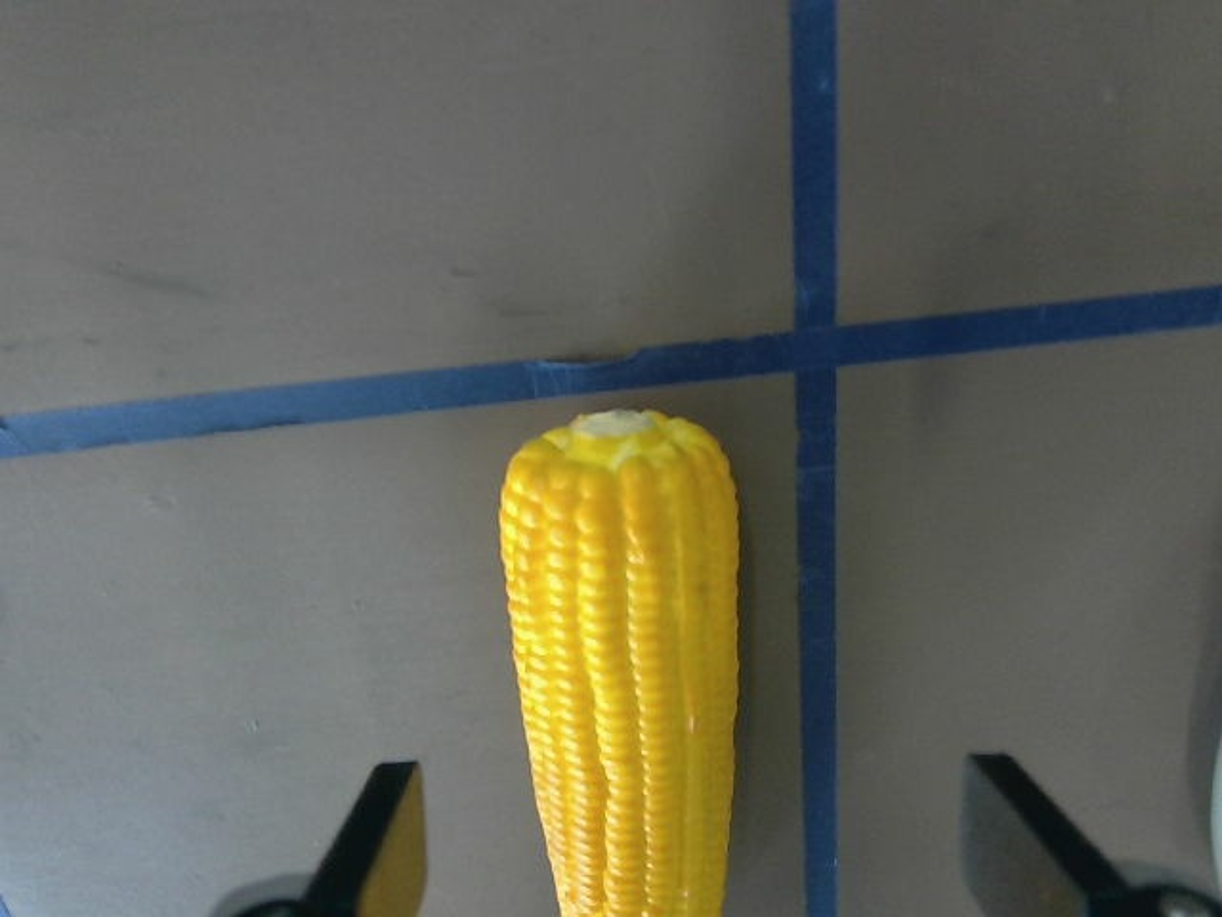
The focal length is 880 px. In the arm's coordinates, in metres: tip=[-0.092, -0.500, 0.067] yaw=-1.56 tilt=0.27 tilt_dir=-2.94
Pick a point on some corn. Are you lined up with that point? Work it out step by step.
Corn: at (617, 501)
Spot straight below the gripper: (668, 689)
Gap right in the picture ≈ -0.010 m
Gap up in the picture ≈ 0.041 m
Picture right, in the arm's axes = (cos(yaw), sin(yaw)) = (cos(-1.56), sin(-1.56)) = (0.011, -1.000)
Picture up, in the arm's axes = (-sin(yaw), cos(yaw)) = (1.000, 0.011)
Move = gap right * picture right + gap up * picture up = -0.010 * (0.011, -1.000) + 0.041 * (1.000, 0.011) = (0.041, 0.010) m
Target = tip + move = (-0.092, -0.500) + (0.041, 0.010) = (-0.051, -0.490) m
Distance to move = sqrt(0.041^2 + 0.010^2) = 0.042 m
Lined up (within 0.02 m)? 0.042 >= 0.02, so no
